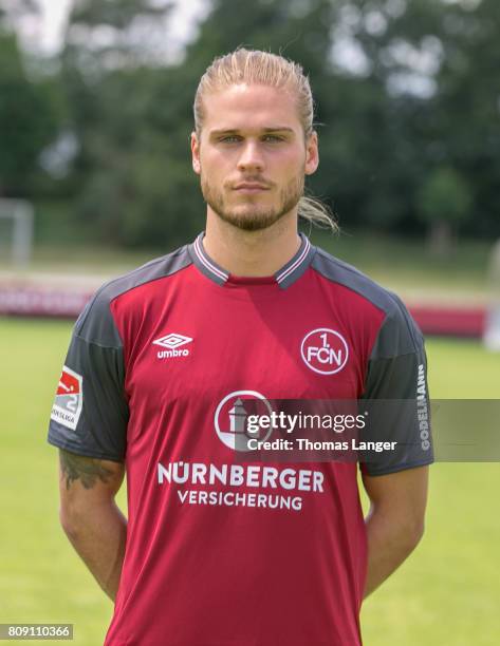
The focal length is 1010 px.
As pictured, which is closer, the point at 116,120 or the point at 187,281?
the point at 187,281

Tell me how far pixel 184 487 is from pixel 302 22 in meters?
49.2

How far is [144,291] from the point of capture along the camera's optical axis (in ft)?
7.07

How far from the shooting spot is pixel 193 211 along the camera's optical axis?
4228 cm

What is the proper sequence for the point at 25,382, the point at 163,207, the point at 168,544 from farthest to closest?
the point at 163,207
the point at 25,382
the point at 168,544

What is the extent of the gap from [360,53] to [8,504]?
151ft

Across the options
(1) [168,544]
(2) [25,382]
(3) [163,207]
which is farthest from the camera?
(3) [163,207]

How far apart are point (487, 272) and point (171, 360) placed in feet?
130

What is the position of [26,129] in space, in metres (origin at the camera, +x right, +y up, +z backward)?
(-10.64, 9.25, -48.16)

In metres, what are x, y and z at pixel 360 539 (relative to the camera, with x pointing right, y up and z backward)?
(0.24, -0.48, -2.22)

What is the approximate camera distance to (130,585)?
2.08m

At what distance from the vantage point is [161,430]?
208 centimetres

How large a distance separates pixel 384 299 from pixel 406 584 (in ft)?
10.8

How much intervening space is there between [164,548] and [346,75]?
47.7 m

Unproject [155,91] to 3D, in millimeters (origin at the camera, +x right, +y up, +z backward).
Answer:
(-4369, 10775, -46875)

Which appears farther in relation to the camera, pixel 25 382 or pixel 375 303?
pixel 25 382

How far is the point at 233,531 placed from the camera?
2.02 meters

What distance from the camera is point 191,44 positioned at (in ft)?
165

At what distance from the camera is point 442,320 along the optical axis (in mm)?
18328

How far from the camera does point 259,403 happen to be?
2088 millimetres

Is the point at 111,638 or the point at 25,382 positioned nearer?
the point at 111,638

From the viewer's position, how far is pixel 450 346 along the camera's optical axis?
17422 mm

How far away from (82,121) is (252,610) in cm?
5048
